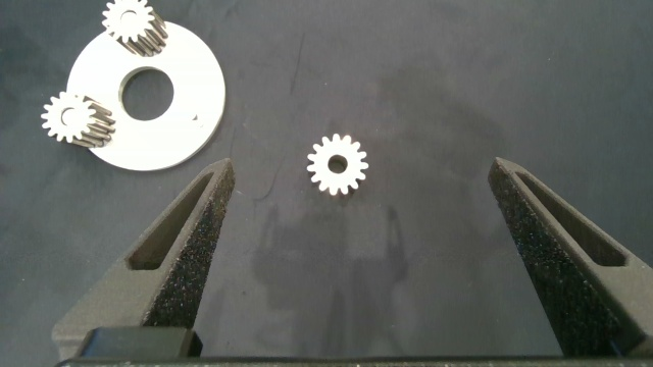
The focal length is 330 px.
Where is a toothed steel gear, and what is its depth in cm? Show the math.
Pixel: (78, 120)
Edges: (74, 143), (83, 97)
Size in the image = √((83 − 74)² + (143 − 97)²) = 47 px
Real size ≈ 3.8 cm
Depth = focal length × real size / size in the image = 330 × 3.8 / 47 = 26.7 cm
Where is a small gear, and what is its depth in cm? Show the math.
Pixel: (337, 152)
Edges: (316, 182), (360, 147)
Size in the image = √((360 − 316)² + (182 − 147)²) = 56 px
Real size ≈ 4.7 cm
Depth = focal length × real size / size in the image = 330 × 4.7 / 56 = 27.7 cm
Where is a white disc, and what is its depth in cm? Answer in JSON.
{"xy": [153, 144], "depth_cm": 28.8}
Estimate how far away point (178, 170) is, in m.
0.295
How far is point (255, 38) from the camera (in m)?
0.308
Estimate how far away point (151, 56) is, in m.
0.294
